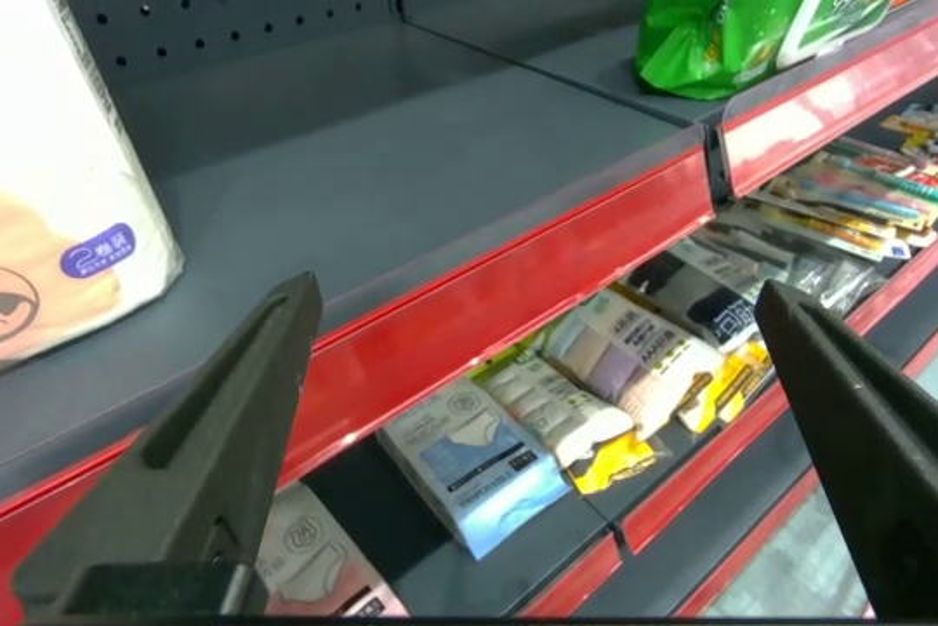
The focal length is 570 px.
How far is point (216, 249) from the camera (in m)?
0.241
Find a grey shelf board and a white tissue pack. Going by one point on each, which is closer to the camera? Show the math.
Grey shelf board: pixel (358, 153), depth ≈ 29.8 cm
White tissue pack: pixel (483, 472), depth ≈ 57.7 cm
Comparison: 29.8 < 57.7
Answer: grey shelf board
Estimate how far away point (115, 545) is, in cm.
6.6
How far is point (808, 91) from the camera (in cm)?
33.4
